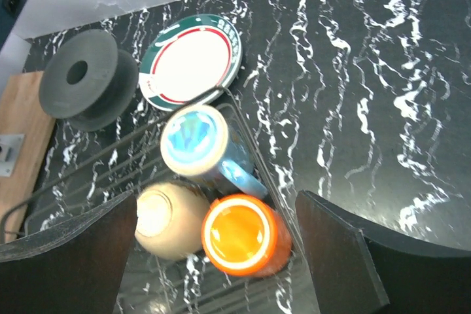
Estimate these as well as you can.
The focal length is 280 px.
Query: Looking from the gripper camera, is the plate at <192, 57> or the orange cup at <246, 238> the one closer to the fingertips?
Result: orange cup
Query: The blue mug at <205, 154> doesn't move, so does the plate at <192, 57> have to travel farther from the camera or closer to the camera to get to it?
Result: closer
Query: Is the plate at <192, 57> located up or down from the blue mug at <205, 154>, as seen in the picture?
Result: up
